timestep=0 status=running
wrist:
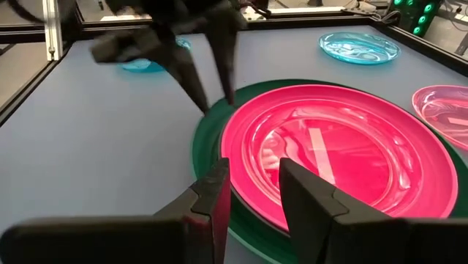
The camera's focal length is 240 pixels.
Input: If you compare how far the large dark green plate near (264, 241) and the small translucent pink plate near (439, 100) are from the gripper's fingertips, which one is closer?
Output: the large dark green plate
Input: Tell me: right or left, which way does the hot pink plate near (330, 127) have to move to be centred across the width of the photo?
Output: left
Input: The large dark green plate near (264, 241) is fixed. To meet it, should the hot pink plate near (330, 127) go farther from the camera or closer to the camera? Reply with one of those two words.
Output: closer
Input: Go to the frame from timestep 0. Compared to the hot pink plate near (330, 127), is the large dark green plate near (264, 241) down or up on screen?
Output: down
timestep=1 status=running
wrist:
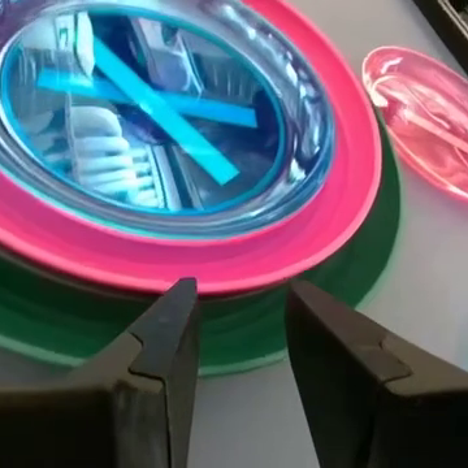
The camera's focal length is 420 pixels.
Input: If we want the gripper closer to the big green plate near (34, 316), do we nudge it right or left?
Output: left
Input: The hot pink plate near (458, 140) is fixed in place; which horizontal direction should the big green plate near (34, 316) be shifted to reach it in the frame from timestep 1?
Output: right
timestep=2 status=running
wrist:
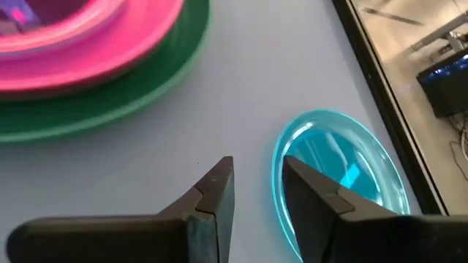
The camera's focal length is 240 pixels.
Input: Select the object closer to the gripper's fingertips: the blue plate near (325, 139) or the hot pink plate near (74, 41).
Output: the hot pink plate
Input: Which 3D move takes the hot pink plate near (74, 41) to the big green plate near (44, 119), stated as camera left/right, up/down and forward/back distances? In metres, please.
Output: left by 0.010 metres; down by 0.040 metres; back by 0.006 metres
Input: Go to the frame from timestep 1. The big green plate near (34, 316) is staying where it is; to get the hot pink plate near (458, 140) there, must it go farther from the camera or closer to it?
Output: closer
